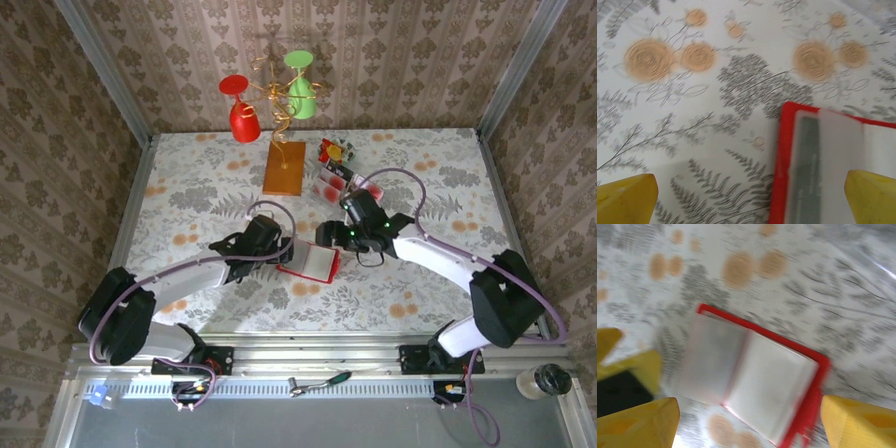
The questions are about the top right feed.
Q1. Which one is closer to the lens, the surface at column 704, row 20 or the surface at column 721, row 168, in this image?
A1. It's the surface at column 721, row 168.

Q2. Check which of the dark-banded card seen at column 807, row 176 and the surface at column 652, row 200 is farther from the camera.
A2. The dark-banded card seen at column 807, row 176, by depth.

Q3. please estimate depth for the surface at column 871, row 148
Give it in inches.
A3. Depth: 6.7 in.

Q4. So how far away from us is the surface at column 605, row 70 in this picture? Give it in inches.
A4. It's 6.3 in away.

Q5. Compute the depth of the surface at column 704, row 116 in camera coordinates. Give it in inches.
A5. I'd say 6.3 in.

